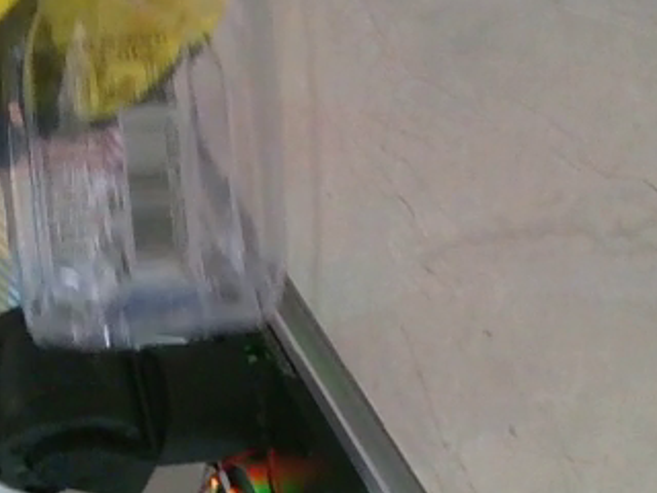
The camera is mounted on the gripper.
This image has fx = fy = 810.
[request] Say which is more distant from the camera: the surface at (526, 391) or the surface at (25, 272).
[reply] the surface at (526, 391)
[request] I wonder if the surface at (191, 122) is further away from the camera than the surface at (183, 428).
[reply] no
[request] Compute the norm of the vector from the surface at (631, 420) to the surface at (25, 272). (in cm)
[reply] about 17.6 centimetres
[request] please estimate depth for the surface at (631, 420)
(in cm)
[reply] about 23.7 centimetres
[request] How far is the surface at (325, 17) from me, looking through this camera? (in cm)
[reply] about 39.4 centimetres
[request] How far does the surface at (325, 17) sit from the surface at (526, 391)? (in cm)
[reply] about 21.2 centimetres
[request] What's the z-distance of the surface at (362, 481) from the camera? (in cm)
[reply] about 35.8 centimetres
